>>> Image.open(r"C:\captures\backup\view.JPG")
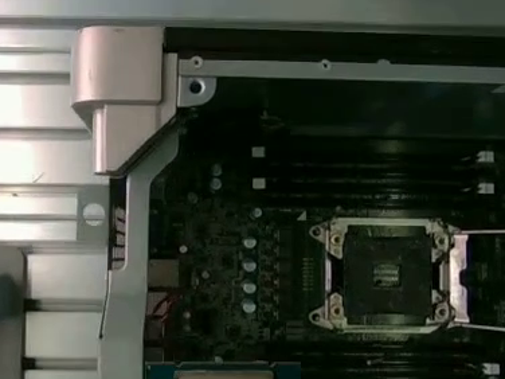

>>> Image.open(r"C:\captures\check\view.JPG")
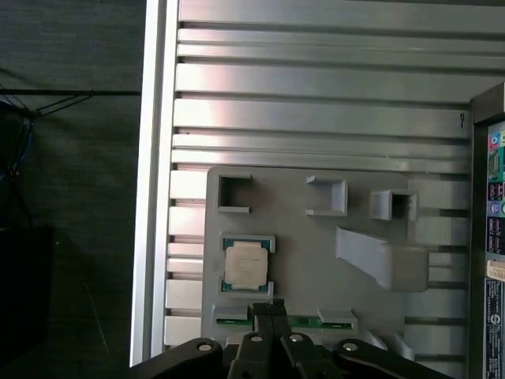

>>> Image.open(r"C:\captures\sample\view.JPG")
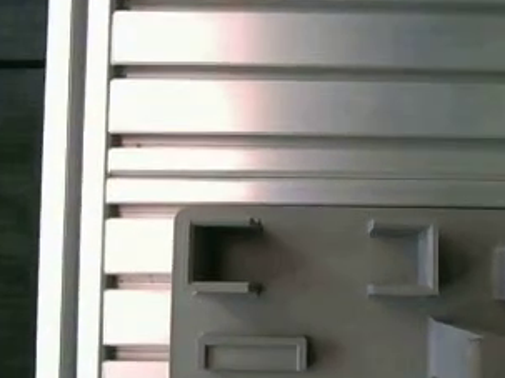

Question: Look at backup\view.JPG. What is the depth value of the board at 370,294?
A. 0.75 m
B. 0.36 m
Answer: B.

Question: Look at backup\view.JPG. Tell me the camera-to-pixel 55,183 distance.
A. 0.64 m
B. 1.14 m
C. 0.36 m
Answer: C.

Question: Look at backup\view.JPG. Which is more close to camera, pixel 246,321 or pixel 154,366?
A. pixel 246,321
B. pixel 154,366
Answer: B.

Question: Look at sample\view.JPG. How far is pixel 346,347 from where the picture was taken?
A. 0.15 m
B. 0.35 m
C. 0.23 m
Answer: B.

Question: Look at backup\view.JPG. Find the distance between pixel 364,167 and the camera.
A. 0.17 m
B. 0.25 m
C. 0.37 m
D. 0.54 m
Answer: C.

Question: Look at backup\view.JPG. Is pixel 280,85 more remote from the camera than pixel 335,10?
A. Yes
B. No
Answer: B.

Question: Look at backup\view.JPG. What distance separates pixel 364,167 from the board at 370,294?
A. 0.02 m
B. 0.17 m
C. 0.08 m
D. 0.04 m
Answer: C.

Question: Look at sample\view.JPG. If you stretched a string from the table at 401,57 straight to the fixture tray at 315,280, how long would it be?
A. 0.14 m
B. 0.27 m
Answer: A.

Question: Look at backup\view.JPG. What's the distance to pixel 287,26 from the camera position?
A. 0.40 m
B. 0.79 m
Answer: A.

